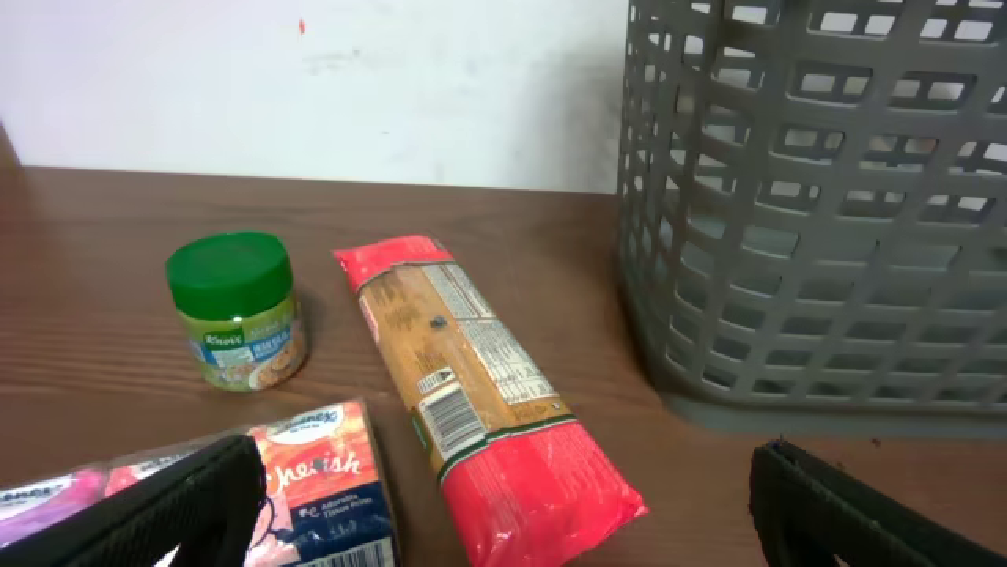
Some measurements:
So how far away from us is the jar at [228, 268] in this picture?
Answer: About 11.4 inches
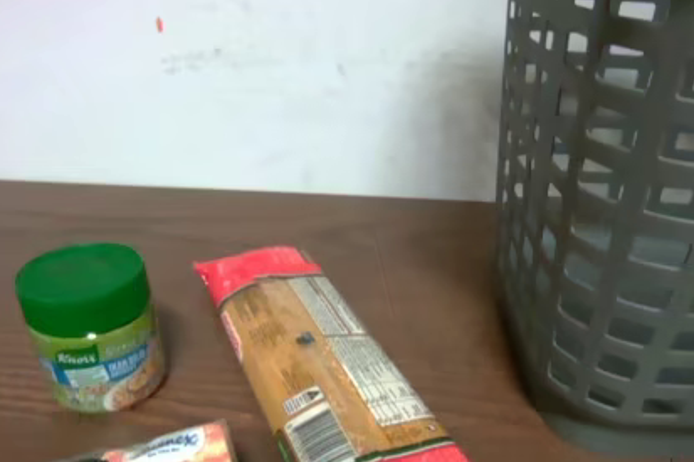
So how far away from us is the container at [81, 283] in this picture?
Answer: About 11.5 inches
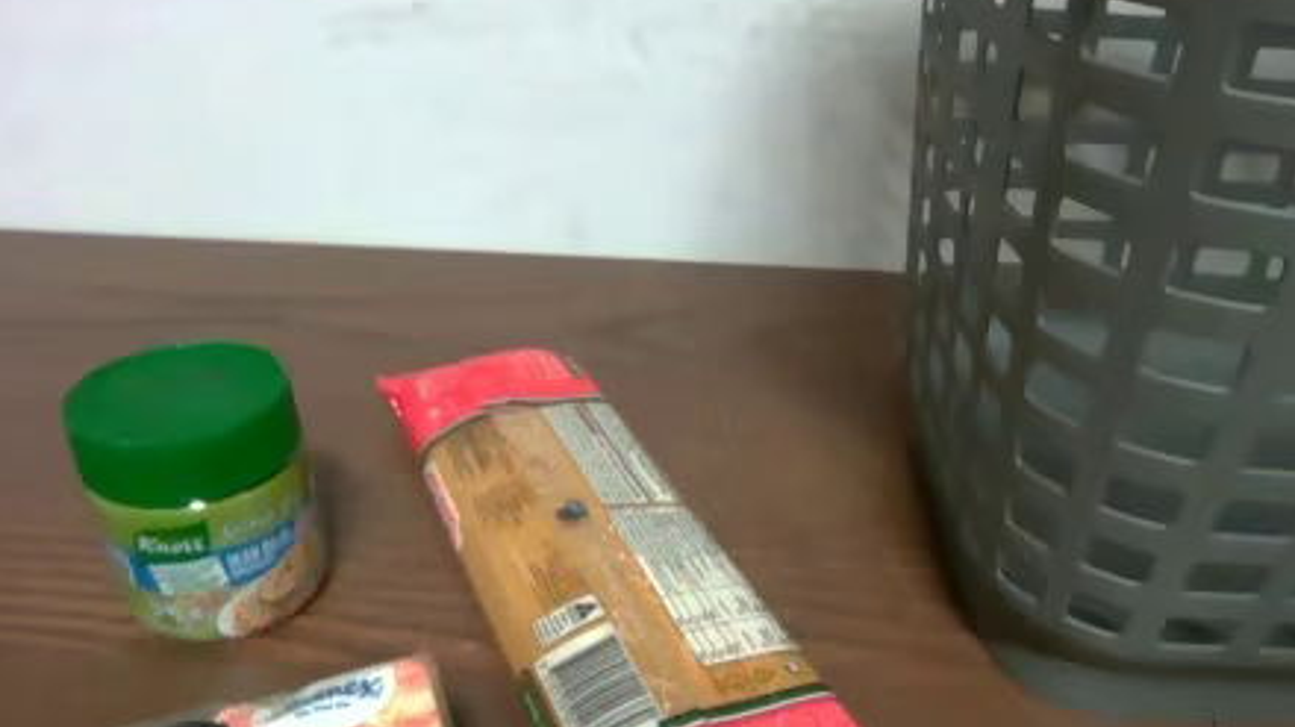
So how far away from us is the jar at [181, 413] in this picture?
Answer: About 11.4 inches
